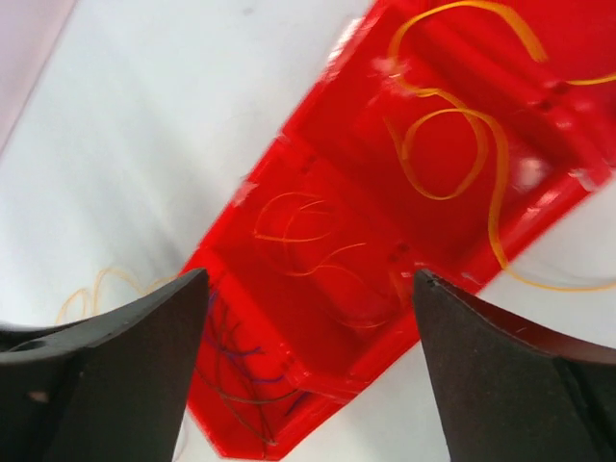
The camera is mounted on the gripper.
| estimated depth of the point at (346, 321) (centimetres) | 34 |
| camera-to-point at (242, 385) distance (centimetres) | 37 |
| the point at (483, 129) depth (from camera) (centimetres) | 28 |
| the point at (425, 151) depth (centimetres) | 30 |
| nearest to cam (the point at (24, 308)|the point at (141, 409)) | point at (141, 409) |
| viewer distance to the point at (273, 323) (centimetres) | 30 |
